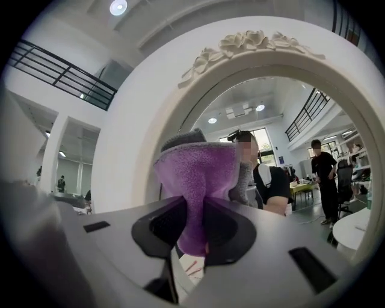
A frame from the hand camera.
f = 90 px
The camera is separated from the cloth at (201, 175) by 0.098 m.
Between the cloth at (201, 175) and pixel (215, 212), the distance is 0.040 m.
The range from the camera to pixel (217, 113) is 4.980 m.
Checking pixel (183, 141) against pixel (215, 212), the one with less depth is pixel (215, 212).
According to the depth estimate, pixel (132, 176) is 0.151 m from the camera.
